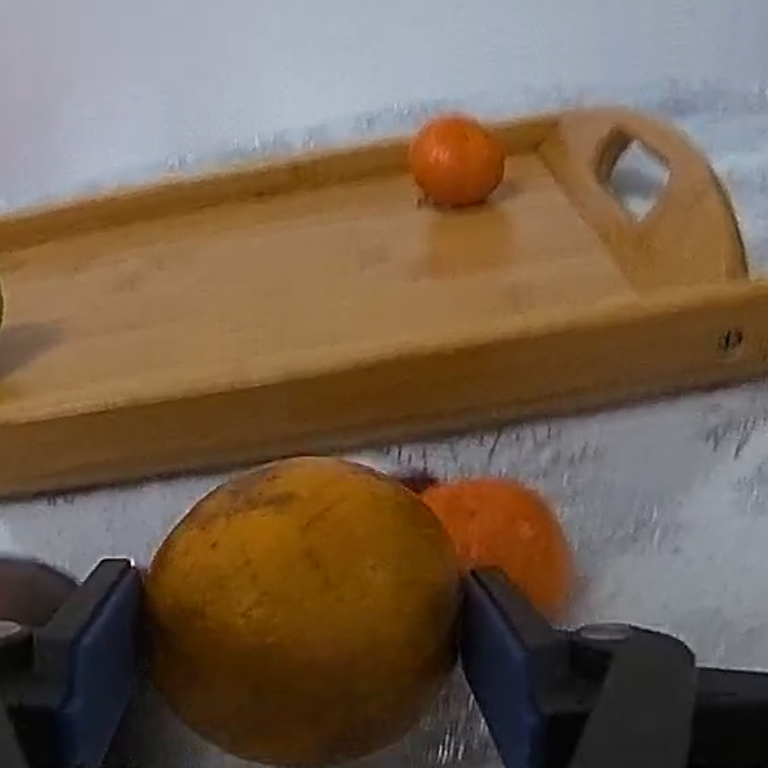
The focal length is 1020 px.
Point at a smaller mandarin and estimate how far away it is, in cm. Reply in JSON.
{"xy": [454, 160], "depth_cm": 39.7}
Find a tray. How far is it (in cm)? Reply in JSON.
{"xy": [281, 308], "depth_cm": 34.8}
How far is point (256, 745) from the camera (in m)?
0.128
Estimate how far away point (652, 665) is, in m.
0.090
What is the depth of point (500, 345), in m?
0.248
